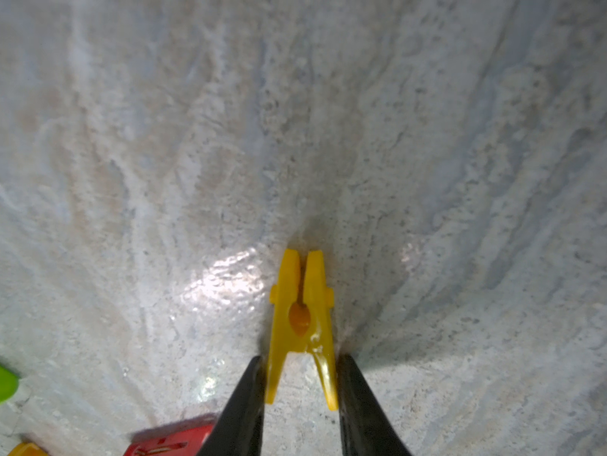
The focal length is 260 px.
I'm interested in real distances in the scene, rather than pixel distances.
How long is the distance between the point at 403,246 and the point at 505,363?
0.201 feet

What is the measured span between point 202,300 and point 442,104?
8.9cm

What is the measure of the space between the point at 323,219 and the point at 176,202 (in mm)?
43

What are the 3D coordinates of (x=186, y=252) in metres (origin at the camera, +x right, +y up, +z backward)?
(-0.038, -0.007, -0.081)

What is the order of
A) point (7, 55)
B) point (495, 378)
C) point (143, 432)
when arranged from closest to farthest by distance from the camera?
1. point (7, 55)
2. point (495, 378)
3. point (143, 432)

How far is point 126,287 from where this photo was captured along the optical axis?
88mm

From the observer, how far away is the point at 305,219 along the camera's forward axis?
74 millimetres

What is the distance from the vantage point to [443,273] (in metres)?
0.080

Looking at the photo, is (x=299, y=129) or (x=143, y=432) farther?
(x=143, y=432)

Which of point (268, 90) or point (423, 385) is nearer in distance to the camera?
point (268, 90)

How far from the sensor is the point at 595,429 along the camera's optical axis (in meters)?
0.107

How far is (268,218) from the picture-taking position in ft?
0.246

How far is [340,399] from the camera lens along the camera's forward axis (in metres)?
0.088

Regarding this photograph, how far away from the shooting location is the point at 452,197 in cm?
7.0

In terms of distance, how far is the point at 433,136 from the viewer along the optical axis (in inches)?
2.53

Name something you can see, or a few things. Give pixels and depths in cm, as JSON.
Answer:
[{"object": "yellow clothespin", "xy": [298, 300], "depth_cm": 7.8}]

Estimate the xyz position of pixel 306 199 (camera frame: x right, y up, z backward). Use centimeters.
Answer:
(0.1, 0.7, -7.2)
